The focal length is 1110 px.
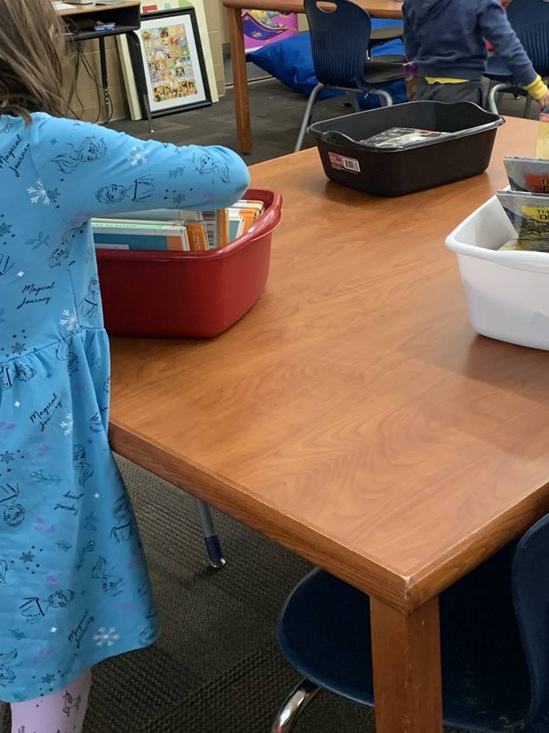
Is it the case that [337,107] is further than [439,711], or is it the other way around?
[337,107]

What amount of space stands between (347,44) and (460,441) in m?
3.30

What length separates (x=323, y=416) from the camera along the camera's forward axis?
1.24 meters

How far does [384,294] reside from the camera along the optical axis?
154 centimetres

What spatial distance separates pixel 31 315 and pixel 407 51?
2.89 metres

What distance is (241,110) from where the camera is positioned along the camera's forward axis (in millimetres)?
5047

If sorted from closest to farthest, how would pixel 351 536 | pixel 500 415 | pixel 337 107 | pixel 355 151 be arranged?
pixel 351 536, pixel 500 415, pixel 355 151, pixel 337 107

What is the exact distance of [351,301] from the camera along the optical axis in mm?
1530

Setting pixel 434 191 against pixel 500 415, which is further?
pixel 434 191

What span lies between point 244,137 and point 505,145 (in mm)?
3021

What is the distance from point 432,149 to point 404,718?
3.58 feet

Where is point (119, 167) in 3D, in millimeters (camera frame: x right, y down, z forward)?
(-165, -211, 1176)

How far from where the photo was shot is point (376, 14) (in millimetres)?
4281

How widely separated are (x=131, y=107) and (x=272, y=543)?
4111 millimetres

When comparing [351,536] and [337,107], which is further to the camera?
[337,107]

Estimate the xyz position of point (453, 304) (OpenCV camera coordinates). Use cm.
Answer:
(24, -8, 150)

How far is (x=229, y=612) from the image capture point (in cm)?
211

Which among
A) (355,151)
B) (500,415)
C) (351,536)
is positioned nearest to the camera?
(351,536)

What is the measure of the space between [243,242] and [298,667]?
1.69 feet

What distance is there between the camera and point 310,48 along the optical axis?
4799 millimetres

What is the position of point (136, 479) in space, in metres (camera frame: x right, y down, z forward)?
(-0.31, 0.25, 2.60)

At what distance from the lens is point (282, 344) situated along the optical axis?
142 cm

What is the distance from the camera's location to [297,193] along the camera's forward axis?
2.00 meters
